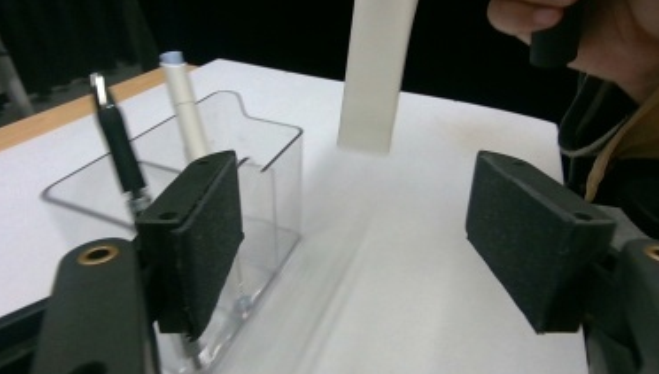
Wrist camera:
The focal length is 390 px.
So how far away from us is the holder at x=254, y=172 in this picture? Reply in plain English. Depth: 188 mm.
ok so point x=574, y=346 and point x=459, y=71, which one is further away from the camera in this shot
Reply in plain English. Point x=459, y=71.
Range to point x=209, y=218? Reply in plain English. 83 mm from the camera.
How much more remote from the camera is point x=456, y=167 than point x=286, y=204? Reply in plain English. Something like 134 mm.
